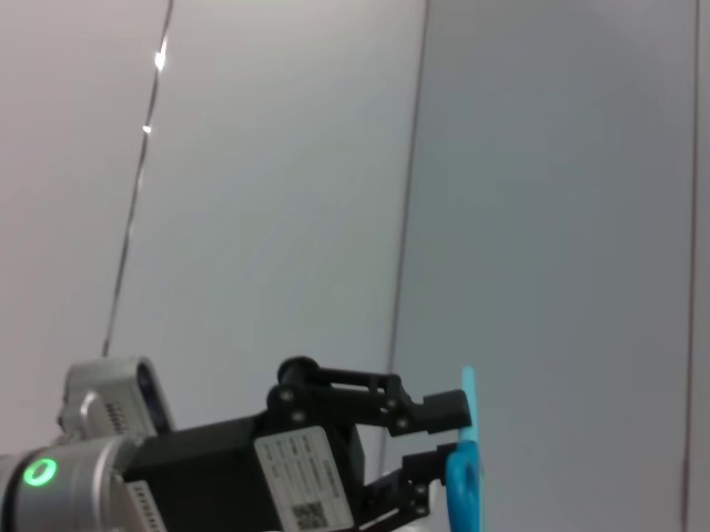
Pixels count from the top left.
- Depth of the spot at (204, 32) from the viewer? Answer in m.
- 0.848 meters
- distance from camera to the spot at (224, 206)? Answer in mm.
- 828 millimeters
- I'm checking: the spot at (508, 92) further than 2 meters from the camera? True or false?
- false
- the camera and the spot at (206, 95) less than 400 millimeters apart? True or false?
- false
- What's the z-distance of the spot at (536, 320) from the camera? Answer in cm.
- 70.0 centimeters
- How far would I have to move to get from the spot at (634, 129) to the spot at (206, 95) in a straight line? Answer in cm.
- 49.8 centimeters
